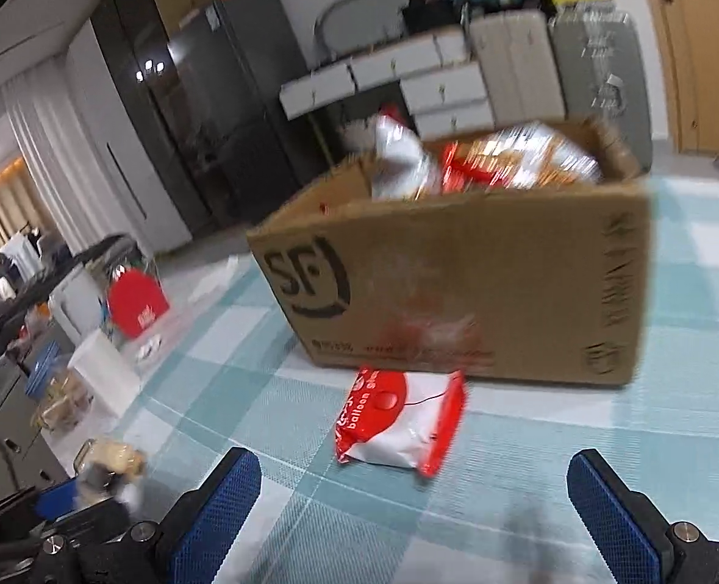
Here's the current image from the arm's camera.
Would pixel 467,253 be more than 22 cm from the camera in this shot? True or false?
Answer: false
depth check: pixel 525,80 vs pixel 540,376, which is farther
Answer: pixel 525,80
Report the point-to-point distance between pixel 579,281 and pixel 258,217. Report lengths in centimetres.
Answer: 280.0 cm
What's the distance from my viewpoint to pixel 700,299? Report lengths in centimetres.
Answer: 17.8 cm
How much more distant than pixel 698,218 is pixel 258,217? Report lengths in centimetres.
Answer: 249.6 cm
